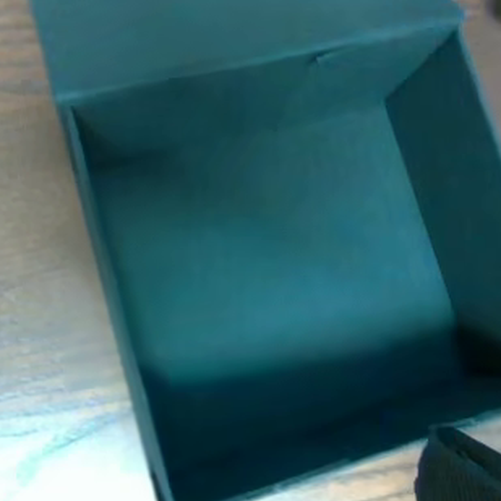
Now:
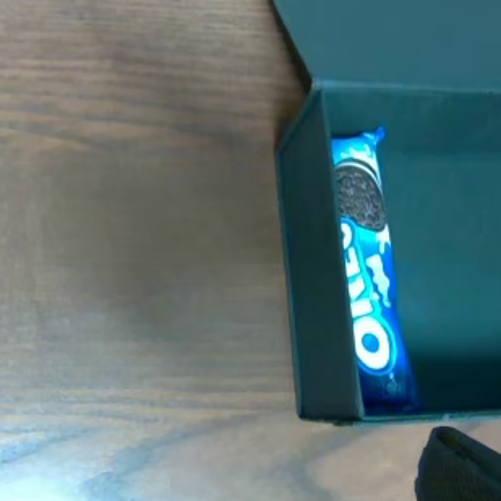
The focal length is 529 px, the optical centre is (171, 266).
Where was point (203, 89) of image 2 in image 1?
[29, 36]
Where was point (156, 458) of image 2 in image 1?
[41, 471]
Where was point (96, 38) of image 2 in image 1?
out of view
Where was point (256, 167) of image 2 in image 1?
hidden
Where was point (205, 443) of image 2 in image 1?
[93, 444]
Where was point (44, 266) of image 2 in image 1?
out of view
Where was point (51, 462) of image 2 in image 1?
out of view
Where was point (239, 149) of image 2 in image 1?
hidden
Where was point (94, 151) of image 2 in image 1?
out of view
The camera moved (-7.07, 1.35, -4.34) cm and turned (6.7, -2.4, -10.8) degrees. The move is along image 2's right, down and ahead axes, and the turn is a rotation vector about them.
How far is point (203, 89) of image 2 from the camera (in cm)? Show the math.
Same point in image 1: (29, 36)
Lens distortion: small
Corrected for the turn = (29, 36) rotated by (-6.7, 2.4, 10.8) degrees = (96, 89)
Parallax in x = 96 - 203 = -107 px
Pixels from centre = 96 - 171 = -75 px
Depth = (focal length * move right - pixels from centre * move ahead) / parallax = (529 * (-7.07) - (-75) * (-4.34)) / (-107) = (-3740.03 - 325.5) / (-107) = -4065.53 / (-107) = 38.0 cm
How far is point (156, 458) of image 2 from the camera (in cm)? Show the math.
Same point in image 1: (41, 471)
Lens distortion: small
Corrected for the turn = (41, 471) rotated by (-6.7, 2.4, 10.8) degrees = (15, 515)
Parallax in x = 15 - 156 = -141 px
Pixels from centre = 15 - 171 = -156 px
Depth = (focal length * move right - pixels from centre * move ahead) / parallax = (529 * (-7.07) - (-156) * (-4.34)) / (-141) = (-3740.03 - 677.04) / (-141) = -4417.07 / (-141) = 31.3 cm
